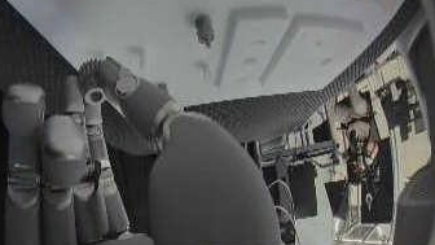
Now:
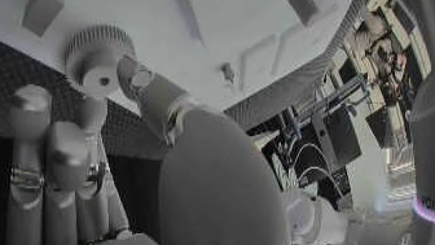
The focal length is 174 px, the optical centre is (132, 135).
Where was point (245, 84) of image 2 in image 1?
[225, 74]
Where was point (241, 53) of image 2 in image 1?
[231, 11]
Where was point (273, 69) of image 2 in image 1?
[266, 72]
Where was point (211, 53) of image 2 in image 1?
out of view
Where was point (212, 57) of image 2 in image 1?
out of view
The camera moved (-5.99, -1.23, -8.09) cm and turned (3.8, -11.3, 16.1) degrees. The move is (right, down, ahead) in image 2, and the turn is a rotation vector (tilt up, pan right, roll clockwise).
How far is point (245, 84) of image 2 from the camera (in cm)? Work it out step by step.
Match in image 1: (225, 74)
Lens distortion: too large to triangulate
Depth by eye ≈ 24.5 cm
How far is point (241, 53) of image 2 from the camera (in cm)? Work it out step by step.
Match in image 1: (231, 11)
Lens distortion: too large to triangulate
Depth by eye ≈ 18.3 cm
